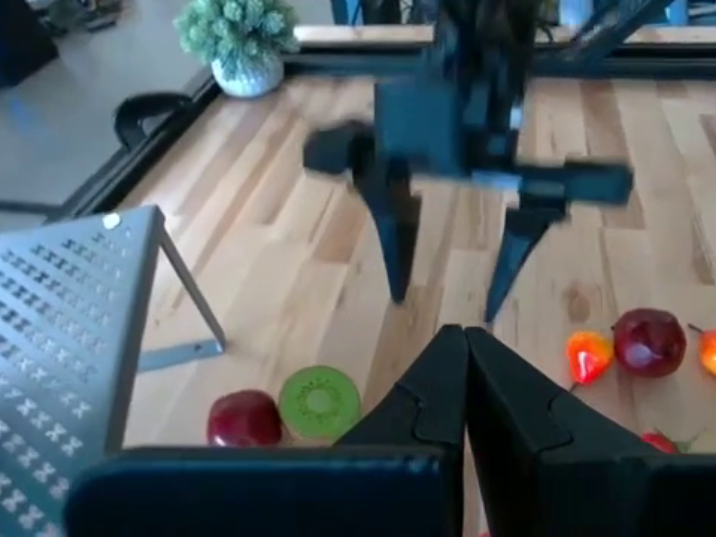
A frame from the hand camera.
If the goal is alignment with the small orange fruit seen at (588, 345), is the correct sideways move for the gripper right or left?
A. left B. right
B
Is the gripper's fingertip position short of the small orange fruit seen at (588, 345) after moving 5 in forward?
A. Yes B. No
A
